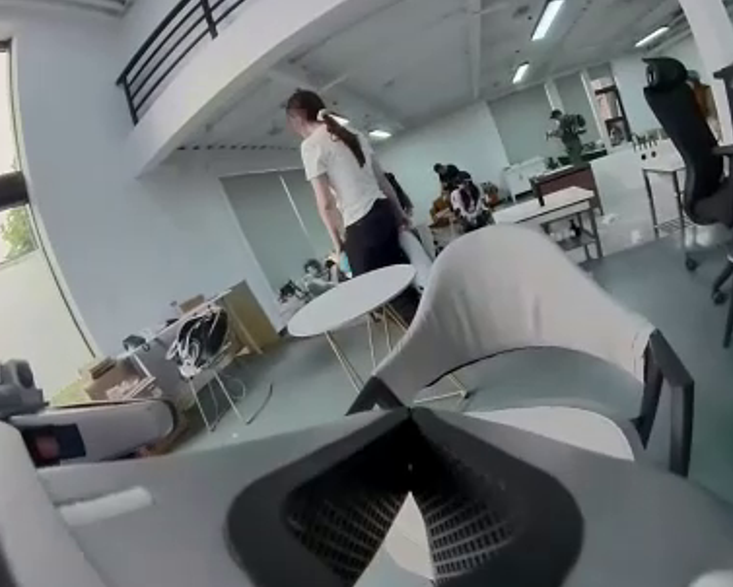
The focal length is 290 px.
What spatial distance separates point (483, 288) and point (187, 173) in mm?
4229

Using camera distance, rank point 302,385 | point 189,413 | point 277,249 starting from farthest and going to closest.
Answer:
point 277,249, point 189,413, point 302,385

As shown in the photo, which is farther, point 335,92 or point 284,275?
point 284,275

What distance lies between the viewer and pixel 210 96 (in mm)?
2147

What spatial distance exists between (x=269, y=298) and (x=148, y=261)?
70.87 inches

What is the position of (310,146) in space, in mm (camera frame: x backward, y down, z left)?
(-1283, -674, 280)

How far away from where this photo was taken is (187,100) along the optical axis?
2244 millimetres

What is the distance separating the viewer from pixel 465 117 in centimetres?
482.1

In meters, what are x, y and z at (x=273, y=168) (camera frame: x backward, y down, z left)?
(-5.003, -2.200, 1.727)

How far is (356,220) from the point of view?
1400 mm

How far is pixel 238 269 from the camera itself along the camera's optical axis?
406.3 centimetres

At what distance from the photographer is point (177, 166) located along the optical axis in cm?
339.0

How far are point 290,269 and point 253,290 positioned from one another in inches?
36.74

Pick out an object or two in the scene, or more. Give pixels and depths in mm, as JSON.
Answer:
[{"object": "chair", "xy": [516, 300], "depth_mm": 545}, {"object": "cushion", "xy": [584, 424], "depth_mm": 419}]

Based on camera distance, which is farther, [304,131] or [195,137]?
[195,137]

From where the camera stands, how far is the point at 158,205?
10.285 feet

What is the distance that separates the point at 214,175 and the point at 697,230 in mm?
5386

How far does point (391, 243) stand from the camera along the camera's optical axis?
1488mm
